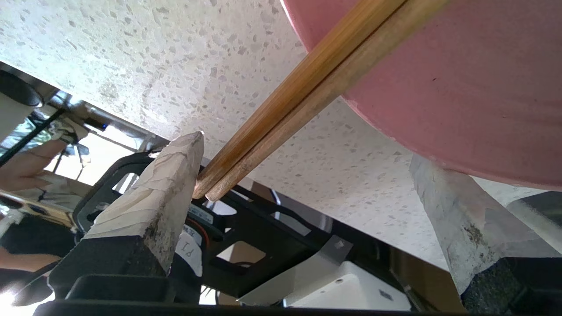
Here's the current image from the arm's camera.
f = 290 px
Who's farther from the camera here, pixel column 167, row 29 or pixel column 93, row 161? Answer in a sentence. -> Of the pair pixel column 167, row 29 and pixel column 93, row 161, the one farther out is pixel column 93, row 161.
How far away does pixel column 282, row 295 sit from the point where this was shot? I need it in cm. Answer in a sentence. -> Pixel column 282, row 295 lies at roughly 39.6 cm from the camera.
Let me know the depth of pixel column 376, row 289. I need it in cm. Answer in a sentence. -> In camera coordinates, pixel column 376, row 289 has a depth of 41.9 cm.
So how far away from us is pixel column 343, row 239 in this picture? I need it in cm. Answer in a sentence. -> Seen from the camera, pixel column 343, row 239 lies at a depth of 41.9 cm.
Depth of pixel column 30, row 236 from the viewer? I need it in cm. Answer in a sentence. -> From the viewpoint of this photo, pixel column 30, row 236 is 113.2 cm away.
